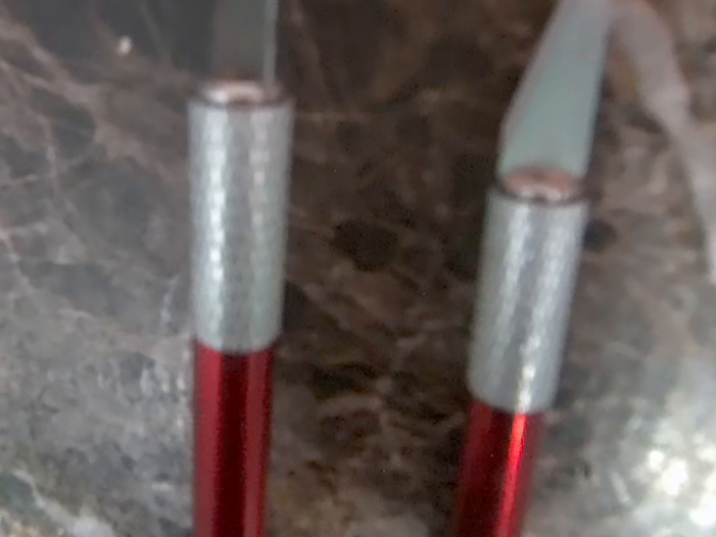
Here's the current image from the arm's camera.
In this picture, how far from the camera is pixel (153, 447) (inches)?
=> Pixel (153, 447) sits about 3.5 in away.
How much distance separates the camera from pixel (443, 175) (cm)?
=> Estimated at 7.0 cm.
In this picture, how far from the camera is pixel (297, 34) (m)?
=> 0.066 m or so.
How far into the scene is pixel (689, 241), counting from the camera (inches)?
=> About 2.8 in from the camera.
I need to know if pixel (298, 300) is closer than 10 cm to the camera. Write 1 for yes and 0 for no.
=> 1
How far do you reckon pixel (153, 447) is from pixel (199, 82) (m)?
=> Close to 0.046 m.
